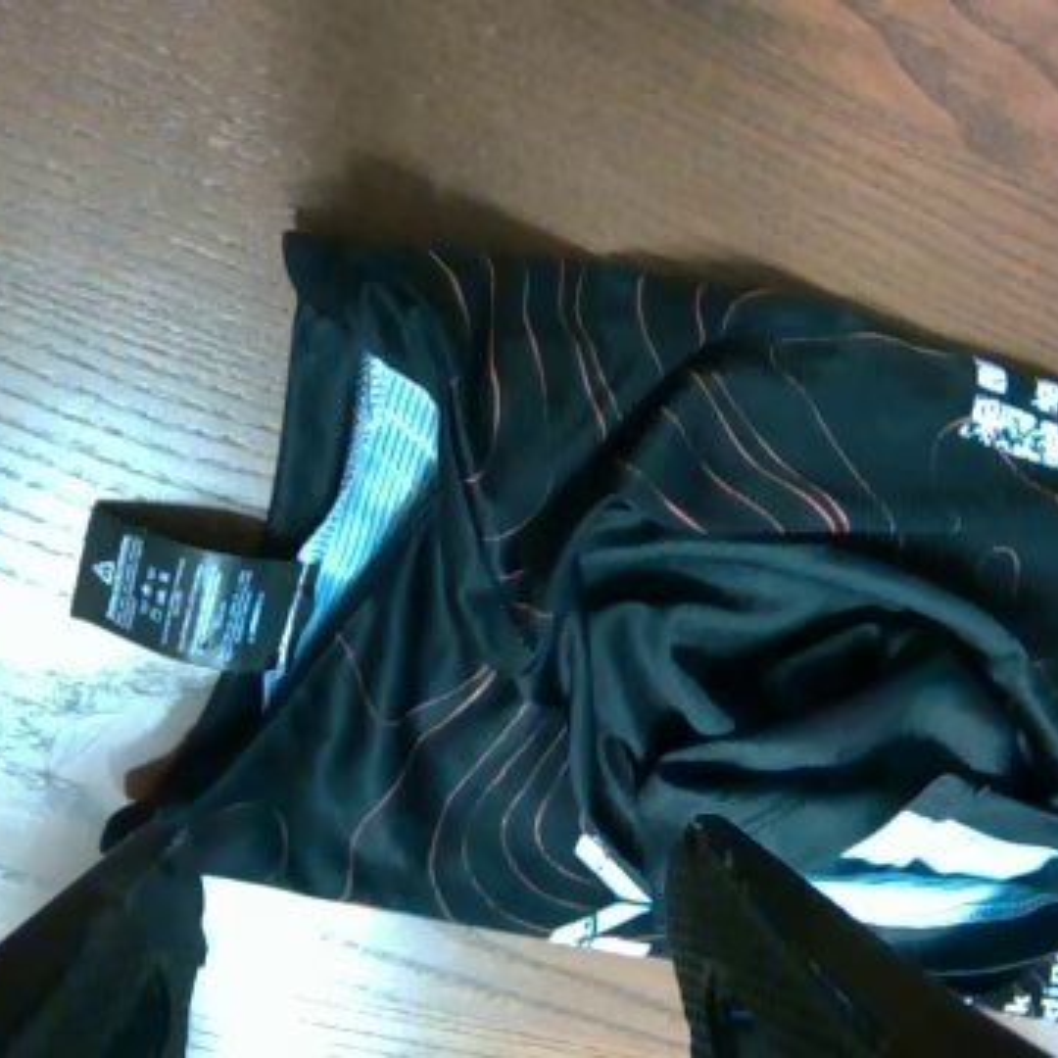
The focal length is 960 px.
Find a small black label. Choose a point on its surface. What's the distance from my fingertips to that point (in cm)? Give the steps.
Where the fingertips would meet: at (427, 869), depth ≈ 9.5 cm
Small black label: at (204, 603), depth ≈ 22.5 cm
Forward = object depth − fingertip depth = 22.5 − 9.5 = 13.0 cm
Right of the fingertips ≈ -5.4 cm
Down from the fingertips ≈ -1.7 cm
Straight-line distance = √(forward² + right² + down²) = √(13.0² + (-5.4)² + (-1.7)²) = 14.2 cm
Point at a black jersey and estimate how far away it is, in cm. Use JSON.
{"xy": [777, 574], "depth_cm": 23.8}
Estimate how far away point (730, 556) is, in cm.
23.2
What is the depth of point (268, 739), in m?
0.238
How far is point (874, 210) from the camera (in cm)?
23.3
